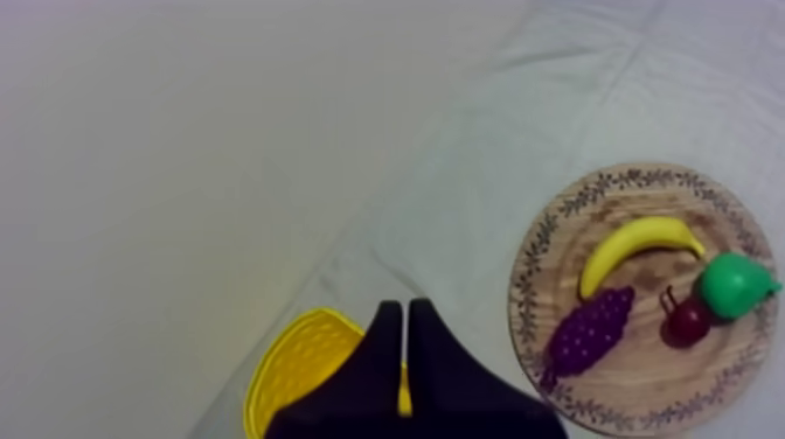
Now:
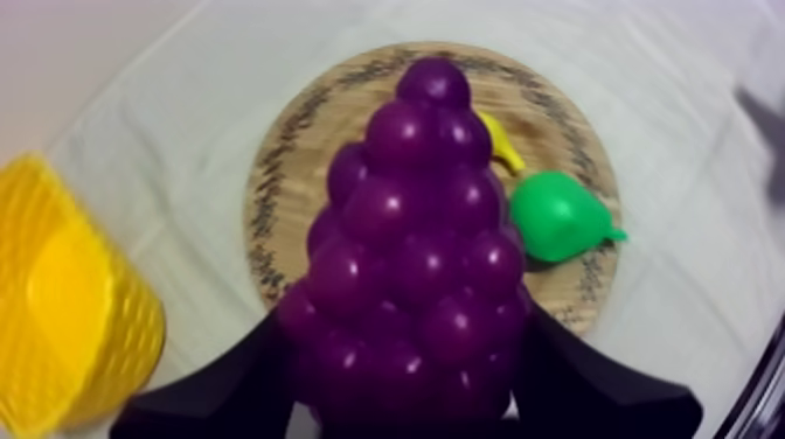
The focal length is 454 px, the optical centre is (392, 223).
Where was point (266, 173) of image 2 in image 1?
[522, 292]
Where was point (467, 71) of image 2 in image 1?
[652, 184]
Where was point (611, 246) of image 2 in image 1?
[772, 295]
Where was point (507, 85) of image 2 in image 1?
[681, 189]
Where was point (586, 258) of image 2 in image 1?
[756, 308]
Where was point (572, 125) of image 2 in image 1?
[732, 210]
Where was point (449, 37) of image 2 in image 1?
[634, 157]
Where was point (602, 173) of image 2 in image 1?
[758, 241]
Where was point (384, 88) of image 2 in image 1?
[595, 210]
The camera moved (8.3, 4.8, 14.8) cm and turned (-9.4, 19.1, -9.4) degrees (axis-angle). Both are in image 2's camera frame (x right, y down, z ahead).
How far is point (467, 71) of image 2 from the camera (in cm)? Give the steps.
Match in image 1: (652, 184)
Lens distortion: too large to triangulate
Depth by eye ≈ 41.2 cm
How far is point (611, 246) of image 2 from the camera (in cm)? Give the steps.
Match in image 1: (772, 295)
Lens distortion: too large to triangulate
Depth by eye ≈ 35.4 cm
